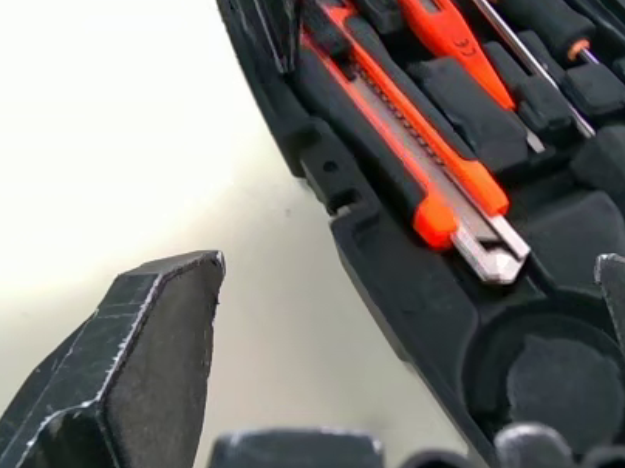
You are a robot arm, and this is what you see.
- utility knife position in the image: (418,141)
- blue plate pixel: can't see any blue plate
- closest to lens, pixel (404,266) or pixel (415,85): pixel (404,266)
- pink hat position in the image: can't see any pink hat
